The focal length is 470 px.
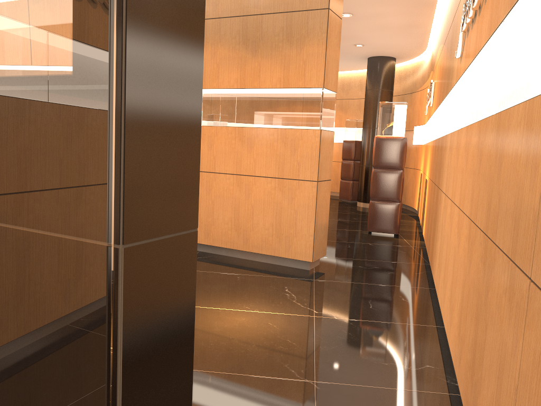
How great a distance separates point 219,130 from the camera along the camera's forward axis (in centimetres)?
516

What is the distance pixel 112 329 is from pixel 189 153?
65 cm

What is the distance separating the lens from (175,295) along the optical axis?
170 cm

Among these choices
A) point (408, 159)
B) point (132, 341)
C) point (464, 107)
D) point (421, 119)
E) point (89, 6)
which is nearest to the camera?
point (89, 6)

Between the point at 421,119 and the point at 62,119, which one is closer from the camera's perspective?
the point at 62,119

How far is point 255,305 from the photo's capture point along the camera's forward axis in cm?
373

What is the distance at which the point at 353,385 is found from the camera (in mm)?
2534

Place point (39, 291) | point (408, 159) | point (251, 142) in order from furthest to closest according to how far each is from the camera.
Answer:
1. point (408, 159)
2. point (251, 142)
3. point (39, 291)

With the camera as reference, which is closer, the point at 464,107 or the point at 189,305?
the point at 189,305

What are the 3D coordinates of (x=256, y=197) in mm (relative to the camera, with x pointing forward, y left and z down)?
(5024, 150, -54)

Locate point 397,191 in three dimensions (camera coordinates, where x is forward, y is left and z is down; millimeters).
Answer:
(7013, -1894, -170)

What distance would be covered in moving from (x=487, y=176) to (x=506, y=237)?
531 mm

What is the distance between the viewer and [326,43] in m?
4.54

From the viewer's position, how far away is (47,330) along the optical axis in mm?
1186

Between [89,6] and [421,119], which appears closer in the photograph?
[89,6]

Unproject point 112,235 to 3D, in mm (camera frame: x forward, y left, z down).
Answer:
(1426, 480, 99)

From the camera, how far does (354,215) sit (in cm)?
911

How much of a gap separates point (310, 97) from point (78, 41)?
3620 mm

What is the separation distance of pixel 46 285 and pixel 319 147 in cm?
372

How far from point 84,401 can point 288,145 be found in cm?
371

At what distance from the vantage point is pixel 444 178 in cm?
413

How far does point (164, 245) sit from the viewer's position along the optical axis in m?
1.61

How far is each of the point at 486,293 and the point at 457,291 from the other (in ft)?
2.90
